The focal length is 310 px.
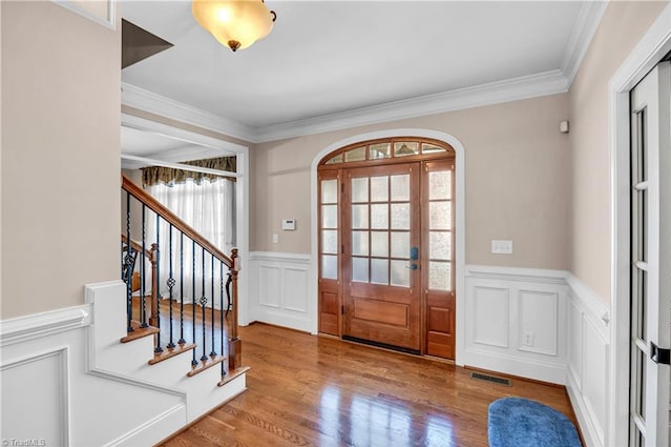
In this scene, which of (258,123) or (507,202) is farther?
(258,123)

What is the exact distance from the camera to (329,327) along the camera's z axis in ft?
12.9

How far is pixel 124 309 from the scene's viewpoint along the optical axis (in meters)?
1.79

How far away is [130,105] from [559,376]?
15.4 ft

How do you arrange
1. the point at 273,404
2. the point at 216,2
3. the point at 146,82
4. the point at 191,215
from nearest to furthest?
the point at 216,2 < the point at 273,404 < the point at 146,82 < the point at 191,215

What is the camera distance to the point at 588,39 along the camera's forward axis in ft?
6.67

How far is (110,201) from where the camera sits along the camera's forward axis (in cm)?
177

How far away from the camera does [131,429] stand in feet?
6.19

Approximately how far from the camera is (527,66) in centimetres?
261

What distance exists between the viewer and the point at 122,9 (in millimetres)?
1907

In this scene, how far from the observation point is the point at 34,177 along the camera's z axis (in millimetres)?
1472

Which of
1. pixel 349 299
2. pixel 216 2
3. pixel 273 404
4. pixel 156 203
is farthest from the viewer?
pixel 349 299

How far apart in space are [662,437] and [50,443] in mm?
2754

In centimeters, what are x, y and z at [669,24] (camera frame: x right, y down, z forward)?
(109, -65, 102)

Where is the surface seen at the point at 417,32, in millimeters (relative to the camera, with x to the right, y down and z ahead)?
(561, -1306, 2136)

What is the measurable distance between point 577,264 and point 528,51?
1675 mm

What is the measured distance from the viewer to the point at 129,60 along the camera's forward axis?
2516mm

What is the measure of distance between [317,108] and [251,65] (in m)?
1.11

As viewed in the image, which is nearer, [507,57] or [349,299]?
[507,57]

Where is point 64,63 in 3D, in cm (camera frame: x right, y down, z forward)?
(-136, -80, 157)

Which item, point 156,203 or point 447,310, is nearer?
point 156,203

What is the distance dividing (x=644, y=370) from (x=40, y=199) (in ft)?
9.60

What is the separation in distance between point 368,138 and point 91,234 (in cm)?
279
